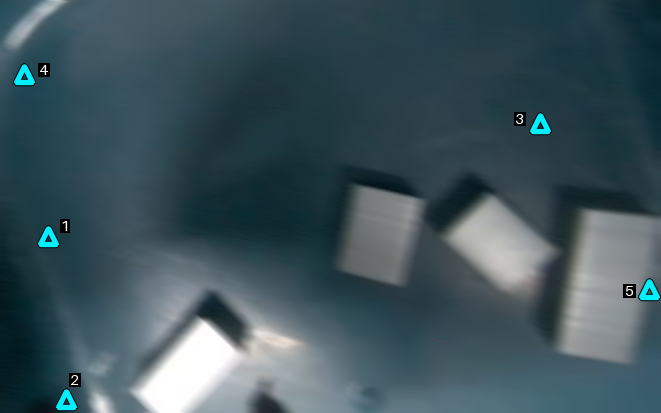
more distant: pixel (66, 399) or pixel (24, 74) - Pixel (66, 399)
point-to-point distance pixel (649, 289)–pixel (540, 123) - 1.4 inches
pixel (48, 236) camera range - 4.6 inches
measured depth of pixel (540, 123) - 4.5 inches
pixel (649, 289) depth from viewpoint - 4.9 inches
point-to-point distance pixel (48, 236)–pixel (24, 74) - 1.5 inches
